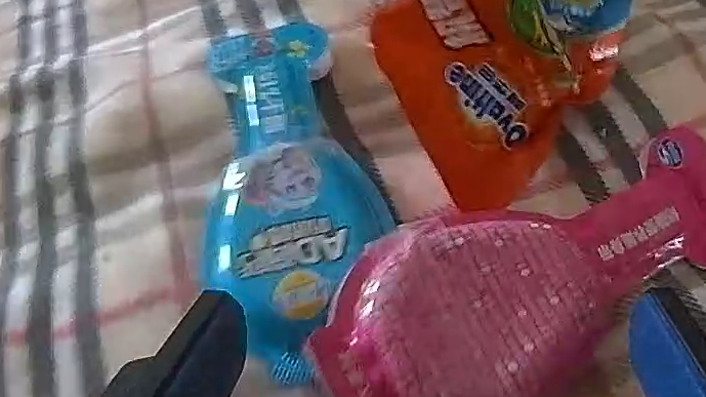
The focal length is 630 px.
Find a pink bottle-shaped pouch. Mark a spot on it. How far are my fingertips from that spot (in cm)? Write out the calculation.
Where the fingertips would meet: at (431, 297), depth ~ 13.1 cm
Pink bottle-shaped pouch: at (464, 320), depth ~ 11.5 cm
Forward = object depth - fingertip depth = 11.5 - 13.1 = -1.6 cm
Right of the fingertips ~ 0.6 cm
Down from the fingertips ~ 0.0 cm
Total distance = sqrt(forward**2 + right**2 + down**2) = sqrt((-1.6)**2 + 0.6**2 + 0.0**2) = 1.7 cm
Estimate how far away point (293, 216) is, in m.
0.14
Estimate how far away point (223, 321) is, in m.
0.10
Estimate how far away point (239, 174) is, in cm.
14.4
